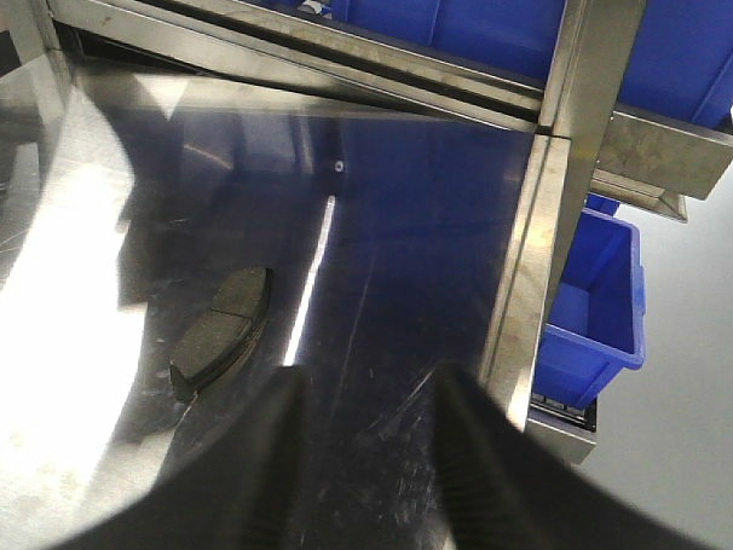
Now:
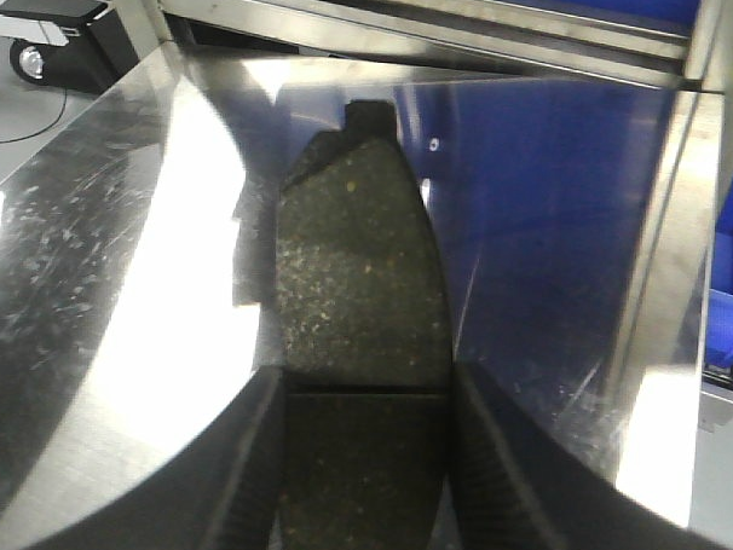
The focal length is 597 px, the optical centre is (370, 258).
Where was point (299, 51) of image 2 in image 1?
[192, 71]
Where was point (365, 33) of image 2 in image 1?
[259, 59]
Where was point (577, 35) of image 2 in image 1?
[450, 82]
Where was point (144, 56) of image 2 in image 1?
[27, 60]
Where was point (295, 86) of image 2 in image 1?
[190, 105]
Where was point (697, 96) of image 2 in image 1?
[549, 139]
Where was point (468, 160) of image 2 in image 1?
[354, 179]
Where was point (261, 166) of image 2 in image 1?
[149, 172]
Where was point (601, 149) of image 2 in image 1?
[470, 177]
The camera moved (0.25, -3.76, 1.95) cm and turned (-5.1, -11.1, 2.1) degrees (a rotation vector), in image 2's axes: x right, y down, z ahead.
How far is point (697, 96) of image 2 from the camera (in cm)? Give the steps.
In image 1: (549, 139)
Lens distortion: small
With the camera's turn undone = (549, 139) rotated by (5.1, 11.1, -2.1) degrees = (685, 60)
Parallax in y = 60 - 96 = -36 px
Pixels from centre = 60 - 258 = -198 px
Depth = (focal length · move down - pixels from centre · move ahead) / parallax = (597 · (-3.76) - (-198) · 1.95) / (-36) = (-2244.72 - (-386.1)) / (-36) = -1858.62 / (-36) = 51.6 cm
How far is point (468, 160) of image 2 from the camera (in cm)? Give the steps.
In image 1: (354, 179)
Lens distortion: small
With the camera's turn undone = (354, 179) rotated by (5.1, 11.1, -2.1) degrees = (467, 121)
Parallax in y = 121 - 160 = -39 px
Pixels from centre = 121 - 258 = -137 px
Depth = (focal length · move down - pixels from centre · move ahead) / parallax = (597 · (-3.76) - (-137) · 1.95) / (-39) = (-2244.72 - (-267.15)) / (-39) = -1977.57 / (-39) = 50.7 cm
